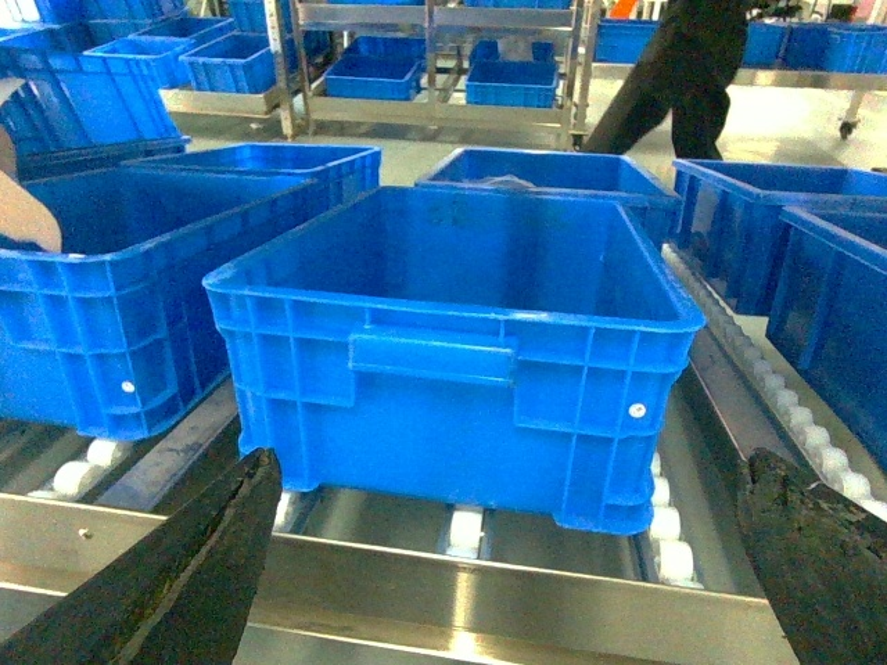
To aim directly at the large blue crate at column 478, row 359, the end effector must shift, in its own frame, down.
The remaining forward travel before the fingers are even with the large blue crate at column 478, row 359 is 0.202m.
